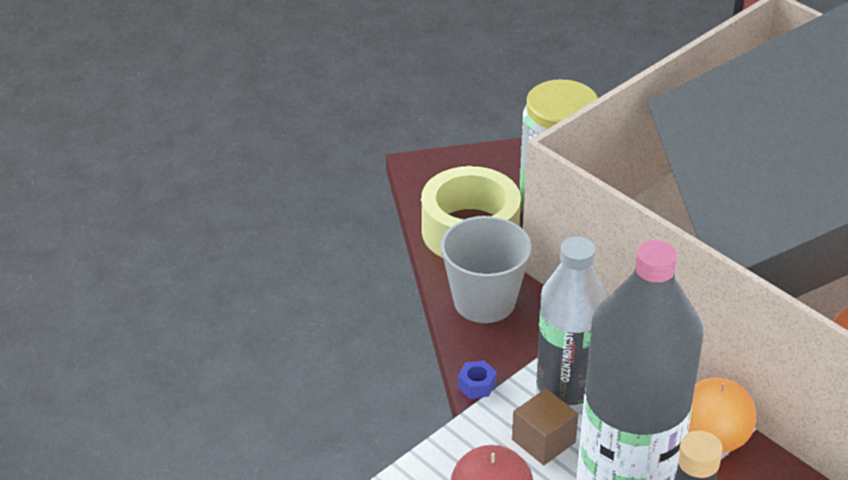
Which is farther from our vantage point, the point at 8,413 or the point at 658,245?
the point at 8,413

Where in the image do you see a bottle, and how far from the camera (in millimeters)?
(640, 374), 1127 millimeters

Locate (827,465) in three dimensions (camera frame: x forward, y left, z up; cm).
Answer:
(132.7, -36.6, -20.5)

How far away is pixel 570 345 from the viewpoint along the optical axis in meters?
1.33

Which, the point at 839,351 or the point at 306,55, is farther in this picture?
the point at 306,55

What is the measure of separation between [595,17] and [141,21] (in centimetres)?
102.5

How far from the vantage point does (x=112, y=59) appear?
3192 millimetres

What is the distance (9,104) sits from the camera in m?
3.07

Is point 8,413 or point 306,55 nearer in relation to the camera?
point 8,413

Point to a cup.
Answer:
(485,256)

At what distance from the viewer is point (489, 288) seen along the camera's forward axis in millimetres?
1444

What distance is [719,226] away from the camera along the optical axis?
54.33 inches

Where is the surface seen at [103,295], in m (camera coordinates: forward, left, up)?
(2.630, 0.576, -0.100)

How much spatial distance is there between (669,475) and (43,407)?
1.47 m

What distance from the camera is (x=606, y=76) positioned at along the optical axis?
123.17 inches

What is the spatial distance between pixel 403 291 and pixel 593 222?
123.4 centimetres

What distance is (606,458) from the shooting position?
120.5 centimetres

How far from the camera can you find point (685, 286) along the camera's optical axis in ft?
4.46

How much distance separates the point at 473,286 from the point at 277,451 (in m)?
0.99
